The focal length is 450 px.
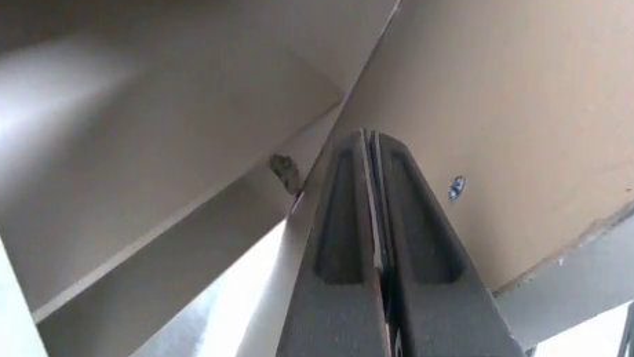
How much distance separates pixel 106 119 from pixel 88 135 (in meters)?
0.024

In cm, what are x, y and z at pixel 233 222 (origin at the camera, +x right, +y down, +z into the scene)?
(-12.8, 6.8, 69.3)

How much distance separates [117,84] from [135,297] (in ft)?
0.937

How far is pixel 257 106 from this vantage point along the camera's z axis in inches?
18.68

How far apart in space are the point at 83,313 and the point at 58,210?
0.861 feet

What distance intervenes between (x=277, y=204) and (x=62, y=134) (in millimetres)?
368

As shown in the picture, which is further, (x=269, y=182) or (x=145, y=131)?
(x=269, y=182)

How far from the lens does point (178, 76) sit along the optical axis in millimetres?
461

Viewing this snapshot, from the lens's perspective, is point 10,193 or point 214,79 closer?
point 10,193

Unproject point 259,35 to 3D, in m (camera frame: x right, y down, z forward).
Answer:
(-0.071, -0.176, 0.549)

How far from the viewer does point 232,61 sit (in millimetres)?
503

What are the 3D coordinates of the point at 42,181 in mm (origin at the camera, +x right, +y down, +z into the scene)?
(-208, 2, 343)

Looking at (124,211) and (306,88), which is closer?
(124,211)

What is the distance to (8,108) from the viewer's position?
0.371 meters

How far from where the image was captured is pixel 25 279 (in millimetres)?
300

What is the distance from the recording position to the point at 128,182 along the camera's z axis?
370 mm

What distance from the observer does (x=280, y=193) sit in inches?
26.98

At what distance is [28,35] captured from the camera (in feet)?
1.401

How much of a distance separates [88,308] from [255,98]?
0.326m

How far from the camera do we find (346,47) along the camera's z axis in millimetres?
492

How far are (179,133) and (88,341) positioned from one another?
29.1 centimetres

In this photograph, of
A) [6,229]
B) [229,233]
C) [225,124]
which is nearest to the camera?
[6,229]

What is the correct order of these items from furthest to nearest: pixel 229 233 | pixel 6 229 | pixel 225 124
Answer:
pixel 229 233 > pixel 225 124 > pixel 6 229
